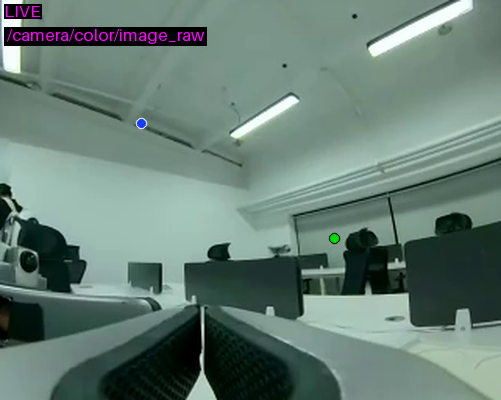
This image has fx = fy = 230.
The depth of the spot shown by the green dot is 4.09 m.
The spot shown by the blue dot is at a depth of 3.74 m.
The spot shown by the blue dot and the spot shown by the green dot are 3.96 m apart.
